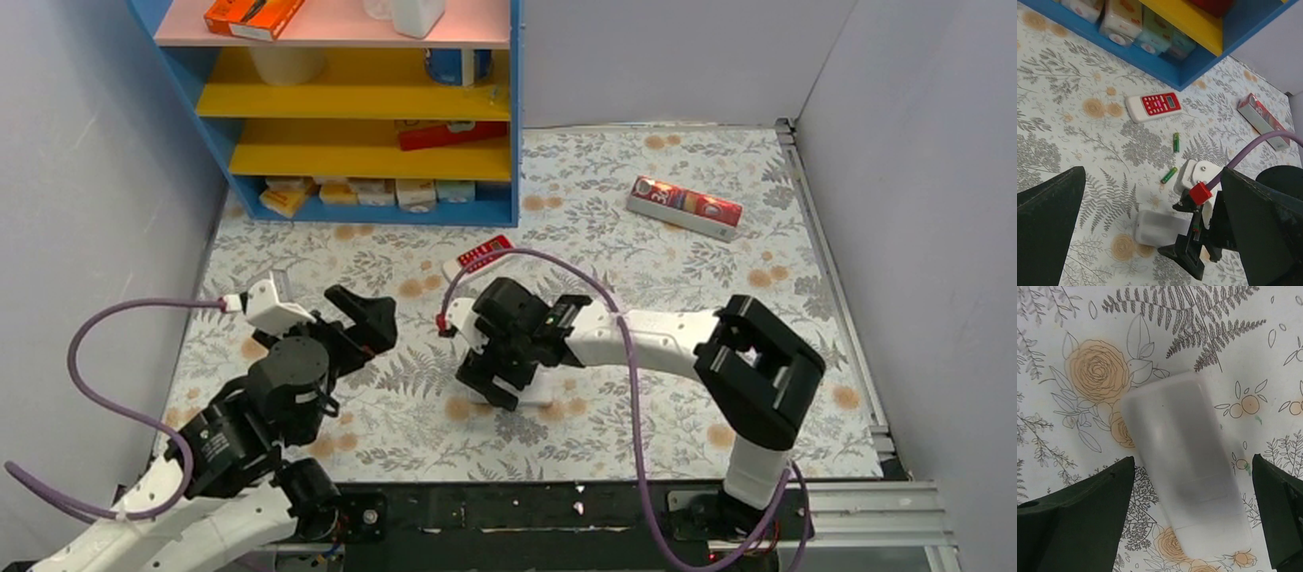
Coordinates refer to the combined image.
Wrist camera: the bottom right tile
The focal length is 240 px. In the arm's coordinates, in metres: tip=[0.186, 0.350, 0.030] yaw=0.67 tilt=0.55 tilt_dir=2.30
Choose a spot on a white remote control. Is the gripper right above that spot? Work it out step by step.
White remote control: pixel (1187, 476)
Going straight down, the gripper lands at: (1193, 461)
Offset right in the picture: about -0.003 m
Offset up in the picture: about -0.009 m
Picture right, in the arm's axes = (cos(yaw), sin(yaw)) = (cos(0.67), sin(0.67)) = (0.784, 0.621)
Picture up, in the arm's axes = (-sin(yaw), cos(yaw)) = (-0.621, 0.784)
Move = offset right * picture right + offset up * picture up = -0.003 * (0.784, 0.621) + (-0.009) * (-0.621, 0.784) = (0.003, -0.009) m
Goal = tip + move = (0.186, 0.350) + (0.003, -0.009) = (0.189, 0.341) m
Distance to move = sqrt(0.003^2 + (-0.009)^2) = 0.009 m
Lined up (within 0.02 m)? 0.009 < 0.02, so yes
